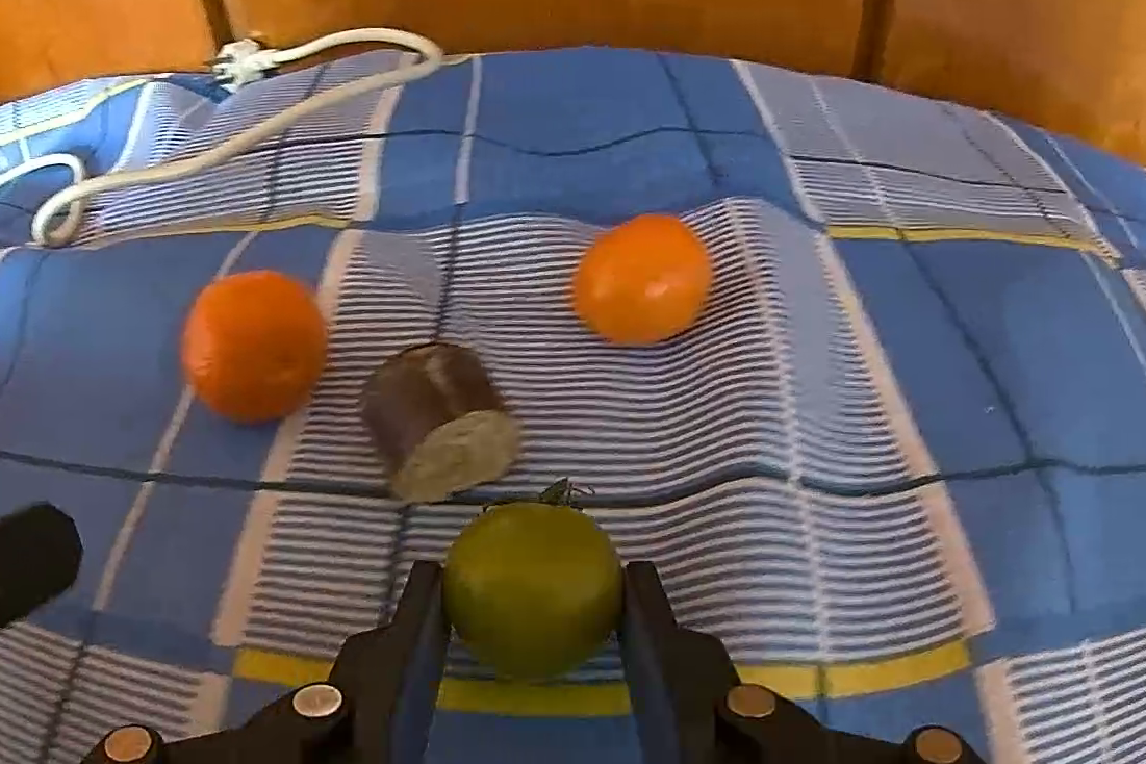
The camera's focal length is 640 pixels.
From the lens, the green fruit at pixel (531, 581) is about 0.104m away.
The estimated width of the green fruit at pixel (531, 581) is 0.031m.
